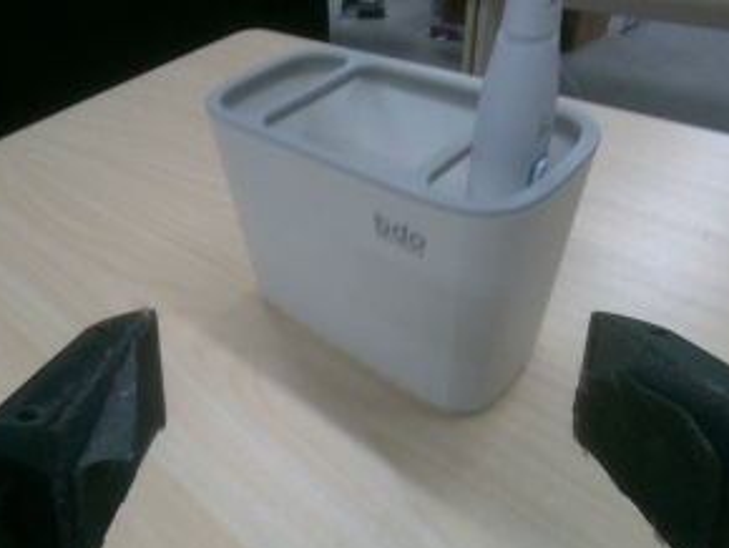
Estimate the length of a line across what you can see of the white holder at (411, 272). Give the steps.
True span ≈ 12.4 cm
Edges: (334, 341), (420, 67)
Span in pixels = √((420 - 334)² + (341 - 67)²) = 287 px
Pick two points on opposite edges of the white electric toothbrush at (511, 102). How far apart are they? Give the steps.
True span ≈ 2.1 cm
Edges: (481, 98), (553, 109)
Span in pixels = √((553 - 481)² + (109 - 98)²) = 73 px
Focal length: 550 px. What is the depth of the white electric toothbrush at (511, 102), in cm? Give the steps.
Distance = focal length · true span / span in pixels = 550 · 2.1 / 73 = 15.8 cm
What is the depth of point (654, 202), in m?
0.324
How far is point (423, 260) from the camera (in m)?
0.178
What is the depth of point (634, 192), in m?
0.332
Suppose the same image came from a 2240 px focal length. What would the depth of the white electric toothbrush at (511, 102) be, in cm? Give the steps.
Distance = focal length · true span / span in pixels = 2240 · 2.1 / 73 = 64.4 cm
